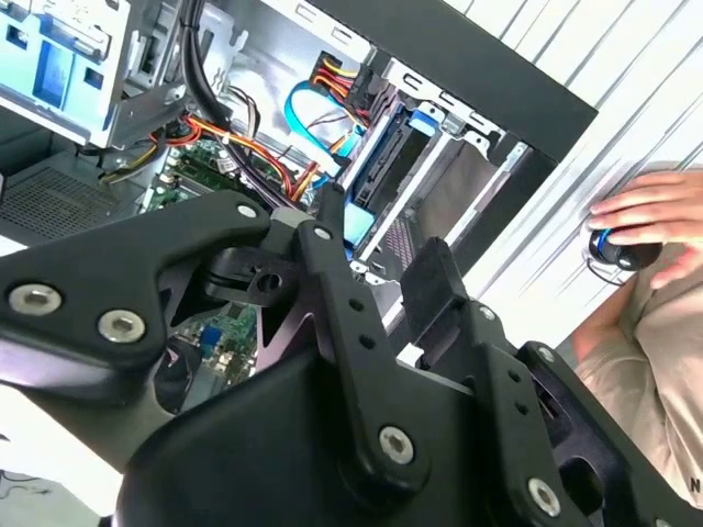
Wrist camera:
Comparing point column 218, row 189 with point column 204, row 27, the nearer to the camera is point column 204, row 27.
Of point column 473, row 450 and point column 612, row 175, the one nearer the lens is point column 473, row 450.
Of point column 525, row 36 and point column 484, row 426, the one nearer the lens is point column 484, row 426.
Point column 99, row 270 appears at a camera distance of 72 millimeters.
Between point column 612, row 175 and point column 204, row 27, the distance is 411 millimeters.
